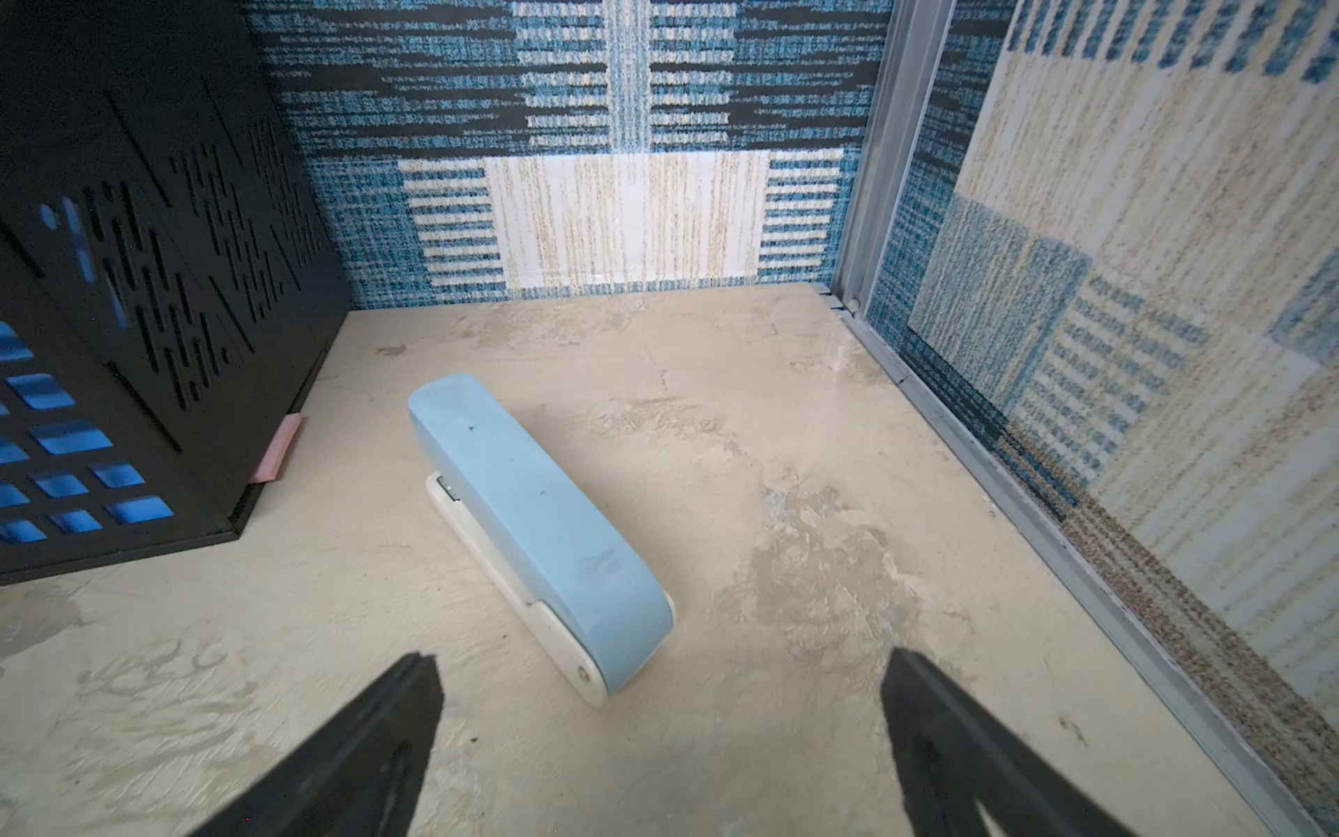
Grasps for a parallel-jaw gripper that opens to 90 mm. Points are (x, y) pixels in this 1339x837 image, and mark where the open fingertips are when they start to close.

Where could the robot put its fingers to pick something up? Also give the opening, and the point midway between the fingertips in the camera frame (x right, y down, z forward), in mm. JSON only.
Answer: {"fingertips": [[432, 534], [586, 484]], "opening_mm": 69, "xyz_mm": [-68, 40, 216]}

